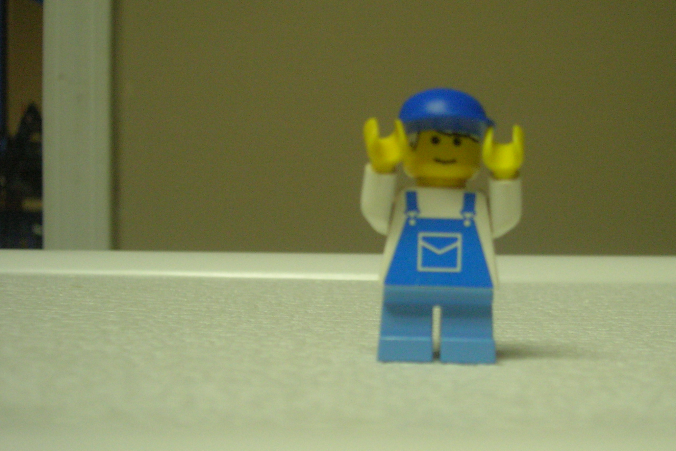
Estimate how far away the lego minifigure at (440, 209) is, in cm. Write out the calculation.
Endpoints: (440, 88), (430, 361)
Physical size ~ 3.7 cm
Size in the image = sqrt((440 - 430)**2 + (361 - 88)**2) = 273 px
Focal length ~ 960 px
Depth = focal length * physical size / size in the image = 960 * 3.7 / 273 = 13.0 cm
